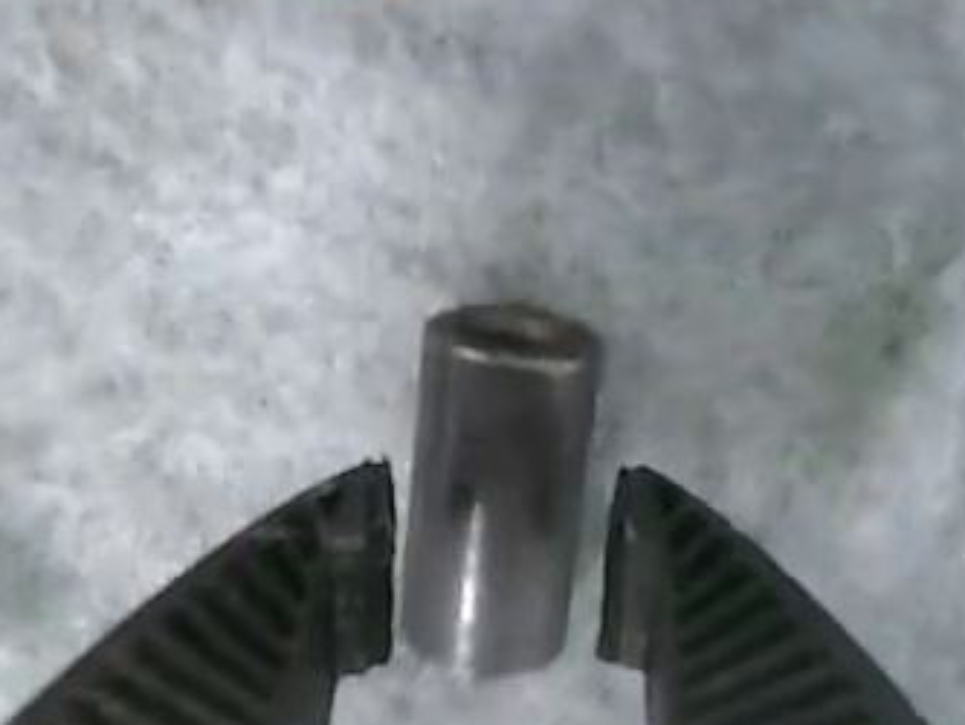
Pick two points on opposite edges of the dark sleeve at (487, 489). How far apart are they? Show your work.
True size ≈ 1.7 cm
Endpoints: (408, 482), (584, 499)
Size in pixels = sqrt((584 - 408)^2 + (499 - 482)^2) = 177 px
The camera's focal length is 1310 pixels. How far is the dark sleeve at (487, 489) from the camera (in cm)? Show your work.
Distance from the camera = focal length * true size / size in pixels = 1310 * 1.7 / 177 = 12.6 cm
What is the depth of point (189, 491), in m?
0.148
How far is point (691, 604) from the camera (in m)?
0.109
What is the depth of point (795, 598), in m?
0.110
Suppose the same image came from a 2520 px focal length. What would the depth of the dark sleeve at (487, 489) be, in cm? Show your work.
Distance from the camera = focal length * true size / size in pixels = 2520 * 1.7 / 177 = 24.2 cm
